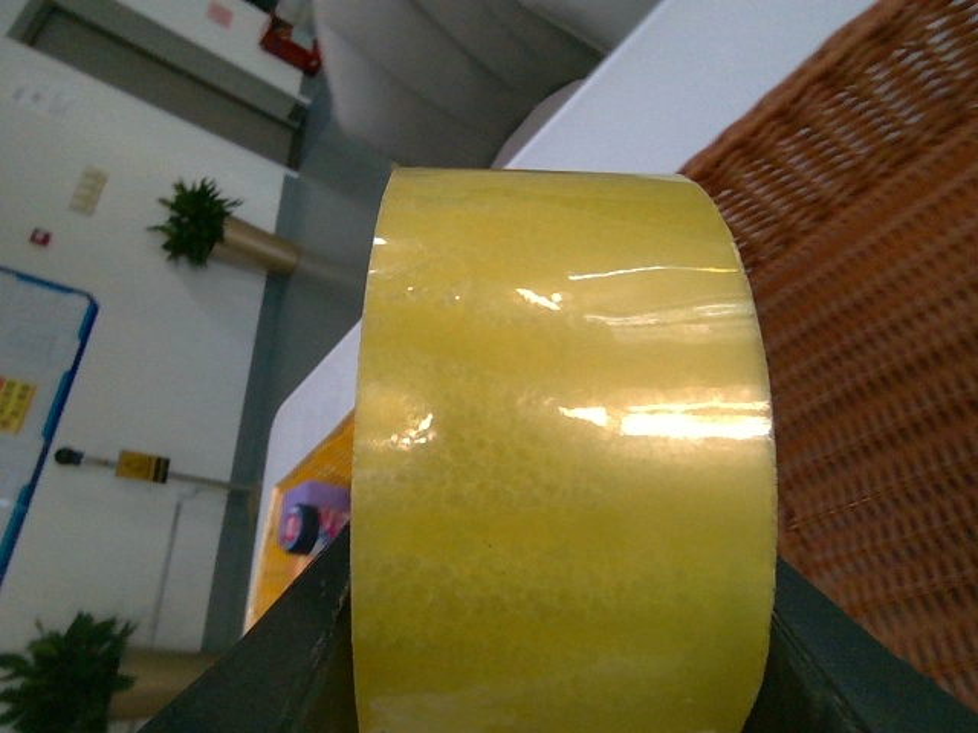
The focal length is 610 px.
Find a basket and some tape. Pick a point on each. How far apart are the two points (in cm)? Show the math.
Basket: pixel (871, 306), depth: about 27.5 cm
Tape: pixel (564, 460), depth: about 6.7 cm
Gap across the image: about 17.1 cm
Depth gap = 27.5 - 6.7 = 20.8 cm
Distance = sqrt(gap across the image^2 + depth gap^2) = sqrt(17.1^2 + 20.8^2) = 26.9 cm
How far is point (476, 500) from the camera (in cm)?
6.7
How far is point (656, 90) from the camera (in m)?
0.47
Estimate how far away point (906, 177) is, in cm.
27.8
